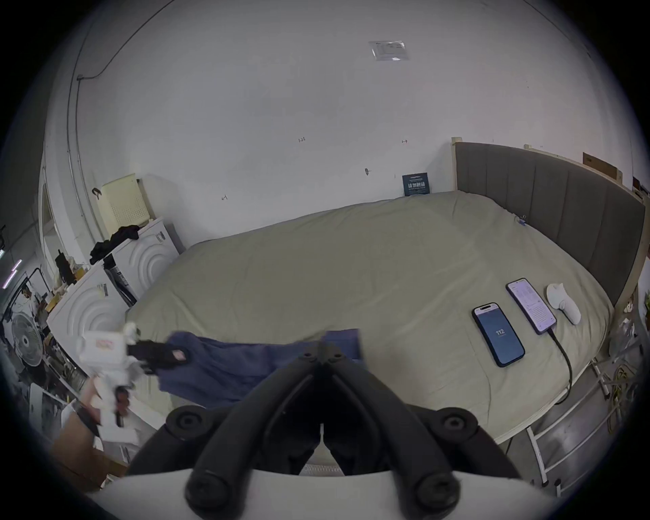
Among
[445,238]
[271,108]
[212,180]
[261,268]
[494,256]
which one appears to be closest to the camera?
[494,256]

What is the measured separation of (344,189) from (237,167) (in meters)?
0.717

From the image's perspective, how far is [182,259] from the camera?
43.08 inches

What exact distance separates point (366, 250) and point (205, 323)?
0.569 m

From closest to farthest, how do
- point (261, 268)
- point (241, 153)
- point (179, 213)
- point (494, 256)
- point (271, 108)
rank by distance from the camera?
point (494, 256)
point (261, 268)
point (271, 108)
point (241, 153)
point (179, 213)

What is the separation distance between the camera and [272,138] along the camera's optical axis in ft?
3.233

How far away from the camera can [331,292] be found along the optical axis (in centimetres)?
50.0

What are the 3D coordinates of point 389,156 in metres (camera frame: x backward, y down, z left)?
(-1.013, -0.629, -0.389)

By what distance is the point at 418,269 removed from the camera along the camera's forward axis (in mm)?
484

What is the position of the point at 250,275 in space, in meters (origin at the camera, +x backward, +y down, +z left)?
(-0.676, 0.057, 0.277)

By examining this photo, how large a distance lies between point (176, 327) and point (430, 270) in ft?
2.658

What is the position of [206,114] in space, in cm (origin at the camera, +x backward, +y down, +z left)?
(-87.3, -96.5, 78.6)

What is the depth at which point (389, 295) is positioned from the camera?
439mm

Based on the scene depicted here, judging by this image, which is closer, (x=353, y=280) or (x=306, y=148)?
(x=353, y=280)

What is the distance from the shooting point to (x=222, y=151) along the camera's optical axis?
101.9cm

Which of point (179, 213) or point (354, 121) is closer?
point (354, 121)

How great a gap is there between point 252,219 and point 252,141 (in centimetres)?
53.5

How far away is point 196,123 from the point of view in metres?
0.897

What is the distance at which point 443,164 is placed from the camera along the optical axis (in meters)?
0.995

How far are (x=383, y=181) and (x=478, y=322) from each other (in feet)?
3.300

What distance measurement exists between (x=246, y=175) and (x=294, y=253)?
29.17 inches

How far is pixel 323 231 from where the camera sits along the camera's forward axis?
869mm
